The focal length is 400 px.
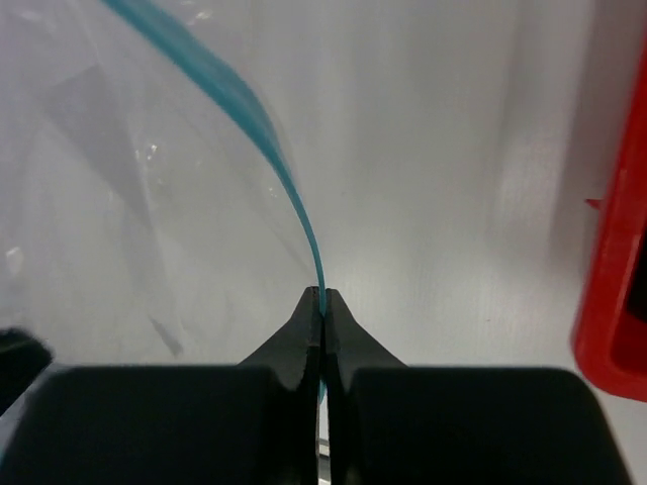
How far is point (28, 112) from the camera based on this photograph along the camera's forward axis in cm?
36.2

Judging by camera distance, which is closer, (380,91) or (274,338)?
(274,338)

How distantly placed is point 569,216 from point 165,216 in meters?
0.299

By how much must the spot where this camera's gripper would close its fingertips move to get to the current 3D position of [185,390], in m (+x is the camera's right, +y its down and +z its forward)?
(-0.010, -0.007, -0.117)

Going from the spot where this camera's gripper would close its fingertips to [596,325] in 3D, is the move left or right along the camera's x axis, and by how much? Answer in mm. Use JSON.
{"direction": "right", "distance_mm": 115}

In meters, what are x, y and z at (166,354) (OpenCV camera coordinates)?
(-0.156, 0.104, 0.382)

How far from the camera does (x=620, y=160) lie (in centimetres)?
14.9

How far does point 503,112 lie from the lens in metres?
0.225

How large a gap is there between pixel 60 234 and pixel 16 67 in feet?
0.508

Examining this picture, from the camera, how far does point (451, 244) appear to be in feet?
0.838

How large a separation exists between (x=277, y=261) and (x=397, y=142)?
0.127 m

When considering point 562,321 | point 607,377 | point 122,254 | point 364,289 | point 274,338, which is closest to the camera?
point 274,338

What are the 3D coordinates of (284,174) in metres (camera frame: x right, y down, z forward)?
(-0.031, -0.052, 0.285)

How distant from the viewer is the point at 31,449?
30 mm

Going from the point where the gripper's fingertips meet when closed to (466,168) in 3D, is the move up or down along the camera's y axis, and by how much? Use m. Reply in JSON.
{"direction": "up", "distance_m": 0.067}

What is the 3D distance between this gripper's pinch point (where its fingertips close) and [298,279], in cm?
15.7

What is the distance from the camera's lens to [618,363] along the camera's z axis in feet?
0.555

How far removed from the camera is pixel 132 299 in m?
0.378

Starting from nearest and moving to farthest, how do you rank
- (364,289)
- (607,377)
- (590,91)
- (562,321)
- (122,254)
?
1. (607,377)
2. (590,91)
3. (562,321)
4. (364,289)
5. (122,254)

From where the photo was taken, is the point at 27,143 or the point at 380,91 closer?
the point at 380,91

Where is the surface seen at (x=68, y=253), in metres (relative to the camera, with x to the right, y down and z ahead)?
(-0.261, 0.006, 0.394)

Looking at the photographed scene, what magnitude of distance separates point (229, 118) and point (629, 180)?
0.244 meters

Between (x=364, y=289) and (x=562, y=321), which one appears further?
(x=364, y=289)

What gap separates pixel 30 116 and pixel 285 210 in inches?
10.62

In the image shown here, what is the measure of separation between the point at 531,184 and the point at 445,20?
0.349 feet

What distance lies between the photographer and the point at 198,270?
338 millimetres

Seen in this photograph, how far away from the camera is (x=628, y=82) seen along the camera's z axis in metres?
0.201
